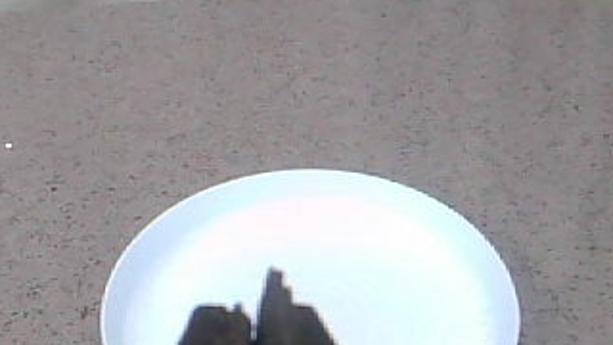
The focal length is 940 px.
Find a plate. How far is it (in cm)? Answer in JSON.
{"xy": [412, 292], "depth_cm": 45.1}
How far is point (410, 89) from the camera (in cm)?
59.8
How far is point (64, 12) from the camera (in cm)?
71.4
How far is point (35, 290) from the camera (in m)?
0.47
